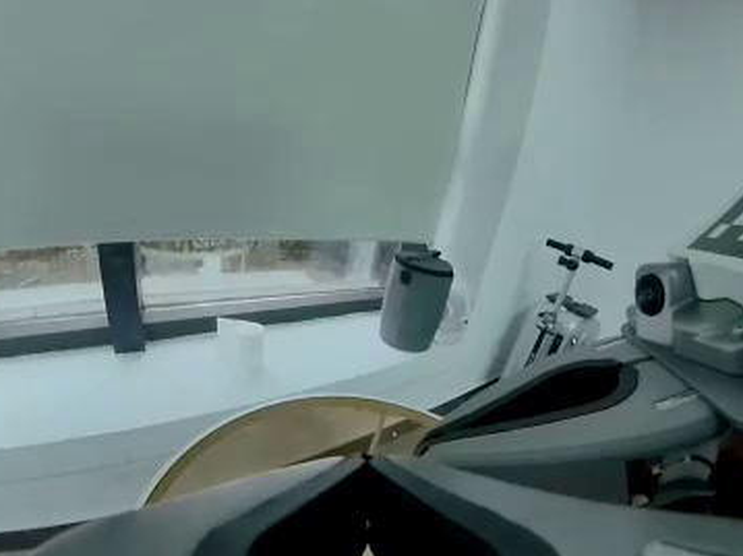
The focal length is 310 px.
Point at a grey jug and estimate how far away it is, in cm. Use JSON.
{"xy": [414, 298], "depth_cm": 94.0}
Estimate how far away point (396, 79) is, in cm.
75.4
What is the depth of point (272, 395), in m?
0.70
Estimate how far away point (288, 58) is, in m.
0.59
